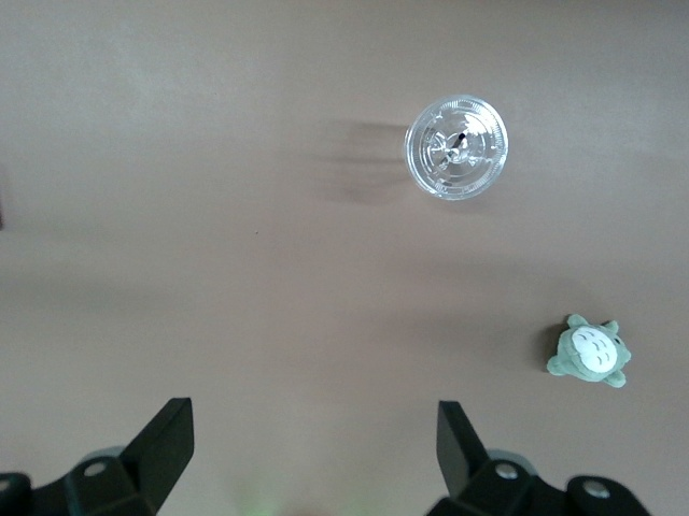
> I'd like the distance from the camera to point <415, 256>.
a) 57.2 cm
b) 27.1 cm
a) 57.2 cm
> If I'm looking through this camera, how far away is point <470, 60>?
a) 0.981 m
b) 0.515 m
b) 0.515 m
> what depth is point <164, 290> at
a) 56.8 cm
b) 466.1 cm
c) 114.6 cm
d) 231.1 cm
a) 56.8 cm
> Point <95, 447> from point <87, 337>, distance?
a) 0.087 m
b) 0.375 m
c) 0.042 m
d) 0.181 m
d) 0.181 m
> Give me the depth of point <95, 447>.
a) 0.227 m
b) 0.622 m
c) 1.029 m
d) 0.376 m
b) 0.622 m
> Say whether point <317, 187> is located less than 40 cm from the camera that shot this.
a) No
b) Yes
a) No
